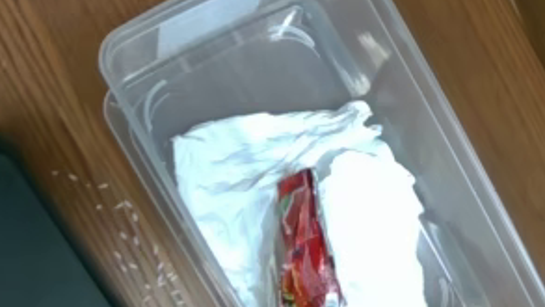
- Verify: the spot at (6,274) has smaller depth from the camera than the spot at (449,280). Write 1 for yes and 0 for no.
- 1
- Can you tell how far the spot at (62,196) is from the camera?
- about 42.9 cm
- From where this photo was taken, how far away is the spot at (404,201)?
- about 46.1 cm
- Report the point-to-point distance between the spot at (423,293) and the spot at (12,69).
- about 34.9 cm
- What's the depth to the spot at (423,293)?
- about 47.9 cm
- Estimate the real-world distance between the spot at (62,196) and the spot at (374,200).
- about 22.2 cm
- Give me the range from the camera to the spot at (374,200).
- about 44.9 cm
- Kindly provide the distance between the spot at (6,274) and the spot at (404,201).
- about 28.5 cm
